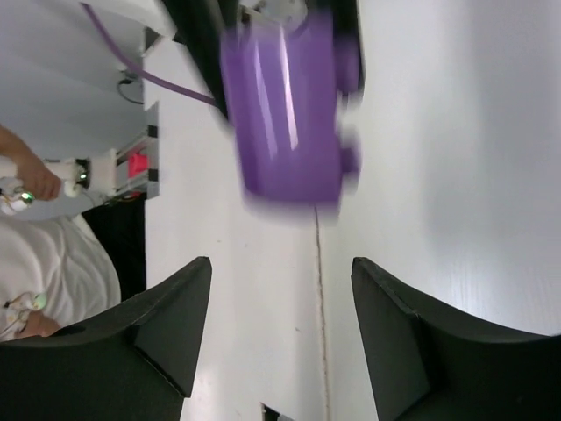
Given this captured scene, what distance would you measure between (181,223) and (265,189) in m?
0.702

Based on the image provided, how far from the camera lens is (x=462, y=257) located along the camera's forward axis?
30.3cm

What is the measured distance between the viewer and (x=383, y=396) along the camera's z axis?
106 mm

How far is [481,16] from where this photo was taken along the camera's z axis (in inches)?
11.63

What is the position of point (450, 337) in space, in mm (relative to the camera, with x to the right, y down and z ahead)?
(31, 23, 64)

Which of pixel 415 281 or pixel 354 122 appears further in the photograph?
pixel 354 122

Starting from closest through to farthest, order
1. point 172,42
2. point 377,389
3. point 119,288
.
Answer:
point 377,389 → point 172,42 → point 119,288

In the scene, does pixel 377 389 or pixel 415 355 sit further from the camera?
pixel 377 389

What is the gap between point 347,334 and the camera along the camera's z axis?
398 mm

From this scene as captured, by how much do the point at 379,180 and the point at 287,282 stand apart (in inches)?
7.60

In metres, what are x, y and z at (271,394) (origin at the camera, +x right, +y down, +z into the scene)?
(-0.023, 0.259, 0.495)

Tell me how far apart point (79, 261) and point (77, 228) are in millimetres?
116

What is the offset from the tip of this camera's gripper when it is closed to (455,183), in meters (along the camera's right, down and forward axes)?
(0.155, -0.050, 0.161)

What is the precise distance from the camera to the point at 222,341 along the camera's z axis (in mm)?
597

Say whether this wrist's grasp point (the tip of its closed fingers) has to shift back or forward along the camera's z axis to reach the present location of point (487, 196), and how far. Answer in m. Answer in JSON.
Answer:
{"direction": "forward", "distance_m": 0.140}

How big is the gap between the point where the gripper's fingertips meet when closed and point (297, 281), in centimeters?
31.6

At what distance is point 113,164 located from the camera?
1.042m

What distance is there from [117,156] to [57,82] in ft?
1.525

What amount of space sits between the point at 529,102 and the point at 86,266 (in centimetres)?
107.5

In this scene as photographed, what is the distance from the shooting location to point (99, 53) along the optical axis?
44.93 inches

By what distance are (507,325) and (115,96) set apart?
1492mm

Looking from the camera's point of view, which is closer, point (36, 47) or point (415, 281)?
point (415, 281)

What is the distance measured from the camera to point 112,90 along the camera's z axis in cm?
132.9

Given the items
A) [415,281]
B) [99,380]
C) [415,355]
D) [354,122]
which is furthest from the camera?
[354,122]

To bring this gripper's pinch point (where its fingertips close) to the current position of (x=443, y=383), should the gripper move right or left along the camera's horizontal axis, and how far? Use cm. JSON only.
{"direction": "right", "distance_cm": 3.3}

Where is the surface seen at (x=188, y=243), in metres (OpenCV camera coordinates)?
(-0.199, 0.058, 0.700)

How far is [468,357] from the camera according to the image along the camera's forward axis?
5.7 centimetres
